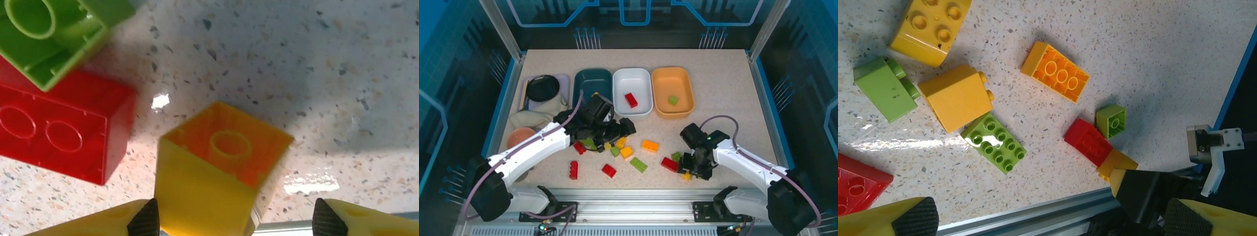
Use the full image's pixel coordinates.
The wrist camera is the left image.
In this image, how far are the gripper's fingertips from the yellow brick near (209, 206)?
1.2 cm

